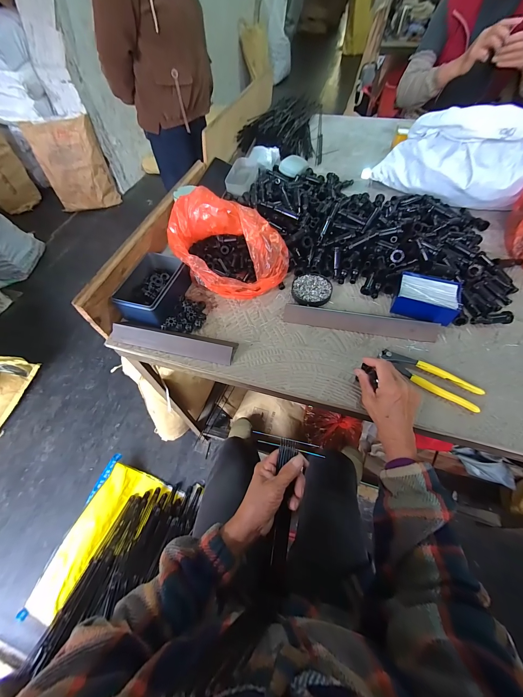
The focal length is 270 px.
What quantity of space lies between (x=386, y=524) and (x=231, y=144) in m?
1.088

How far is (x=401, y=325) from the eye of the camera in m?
0.516

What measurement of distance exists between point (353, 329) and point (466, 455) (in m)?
0.722

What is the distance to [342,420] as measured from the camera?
106.8 centimetres

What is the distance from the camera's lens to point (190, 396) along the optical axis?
892mm

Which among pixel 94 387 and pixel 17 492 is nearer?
pixel 17 492

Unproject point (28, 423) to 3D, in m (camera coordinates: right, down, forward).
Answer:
(-1.152, 0.374, 1.345)

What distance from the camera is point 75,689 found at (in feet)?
0.744

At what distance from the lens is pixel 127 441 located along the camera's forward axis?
124.6cm

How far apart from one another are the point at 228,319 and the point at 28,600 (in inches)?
51.14

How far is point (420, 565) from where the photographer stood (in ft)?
1.057

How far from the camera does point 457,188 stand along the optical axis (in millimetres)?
685

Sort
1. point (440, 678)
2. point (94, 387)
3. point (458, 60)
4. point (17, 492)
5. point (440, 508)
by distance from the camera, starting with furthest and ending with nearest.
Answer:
point (94, 387) → point (17, 492) → point (458, 60) → point (440, 508) → point (440, 678)

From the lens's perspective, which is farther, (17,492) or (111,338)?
(17,492)

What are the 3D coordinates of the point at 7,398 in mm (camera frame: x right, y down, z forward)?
(-1242, 247, 1330)

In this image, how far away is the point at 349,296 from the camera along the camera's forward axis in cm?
58.4

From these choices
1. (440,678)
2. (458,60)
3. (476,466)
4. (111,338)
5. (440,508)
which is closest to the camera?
(440,678)

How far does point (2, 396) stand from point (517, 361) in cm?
191.0

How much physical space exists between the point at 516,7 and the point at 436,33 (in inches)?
10.35

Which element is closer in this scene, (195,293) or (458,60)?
(195,293)

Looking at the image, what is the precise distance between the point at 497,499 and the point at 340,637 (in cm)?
112.1

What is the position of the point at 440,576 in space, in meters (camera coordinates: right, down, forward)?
(0.206, 0.262, 0.311)

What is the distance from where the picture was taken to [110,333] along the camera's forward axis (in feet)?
1.781
